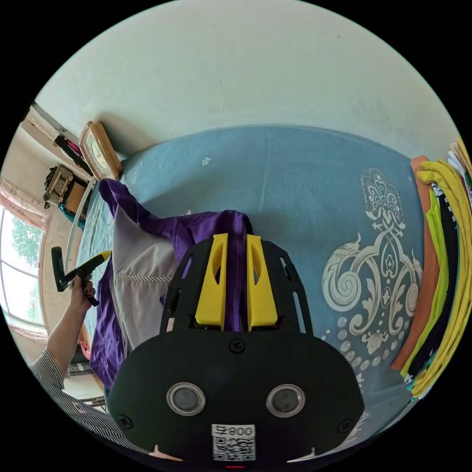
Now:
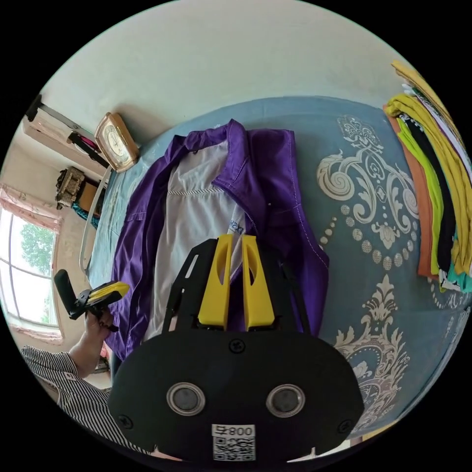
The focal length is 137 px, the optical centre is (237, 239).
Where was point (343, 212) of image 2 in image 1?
[339, 325]
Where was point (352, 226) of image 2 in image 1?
[343, 339]
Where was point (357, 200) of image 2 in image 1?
[358, 310]
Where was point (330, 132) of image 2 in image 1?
[351, 201]
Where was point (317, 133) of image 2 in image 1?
[335, 202]
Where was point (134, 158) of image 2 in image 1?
[116, 175]
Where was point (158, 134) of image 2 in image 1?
[143, 149]
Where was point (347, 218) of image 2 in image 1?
[340, 331]
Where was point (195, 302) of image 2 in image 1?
on the gripper
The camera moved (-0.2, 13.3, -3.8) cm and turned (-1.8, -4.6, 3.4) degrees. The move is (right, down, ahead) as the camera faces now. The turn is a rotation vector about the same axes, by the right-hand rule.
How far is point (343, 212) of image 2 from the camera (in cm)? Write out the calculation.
In image 1: (339, 325)
Lens distortion: too large to triangulate
Depth ≈ 15.6 cm
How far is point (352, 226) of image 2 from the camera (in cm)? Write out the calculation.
In image 1: (343, 339)
Lens distortion: too large to triangulate
Depth ≈ 14.7 cm
